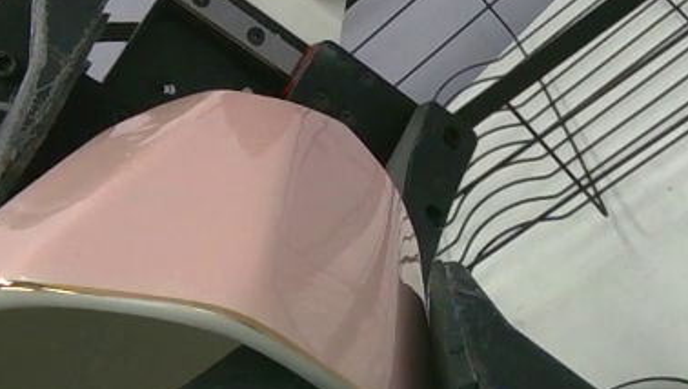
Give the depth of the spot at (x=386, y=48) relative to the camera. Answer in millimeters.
The distance between the camera and the spot at (x=386, y=48) comes out to 752mm.
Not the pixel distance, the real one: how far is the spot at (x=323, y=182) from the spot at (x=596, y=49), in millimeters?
The direct distance between the spot at (x=323, y=182) and the spot at (x=596, y=49) works out to 567mm.
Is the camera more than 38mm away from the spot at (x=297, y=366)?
Yes.
